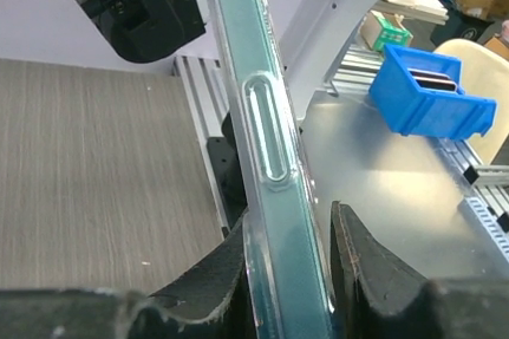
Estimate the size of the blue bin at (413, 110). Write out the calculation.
Actual size ~ 24.7 cm
Edge pixels: (372, 84), (495, 109)
Apparent size = sqrt((495 - 372)**2 + (109 - 84)**2) = 126 px
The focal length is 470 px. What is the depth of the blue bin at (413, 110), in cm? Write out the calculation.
Depth = focal length * actual size / apparent size = 470 * 24.7 / 126 = 92.1 cm
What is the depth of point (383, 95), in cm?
92.3
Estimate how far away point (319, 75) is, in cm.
49.7
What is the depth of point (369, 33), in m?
1.143
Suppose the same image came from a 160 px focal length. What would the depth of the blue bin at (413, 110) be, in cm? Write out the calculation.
Depth = focal length * actual size / apparent size = 160 * 24.7 / 126 = 31.4 cm
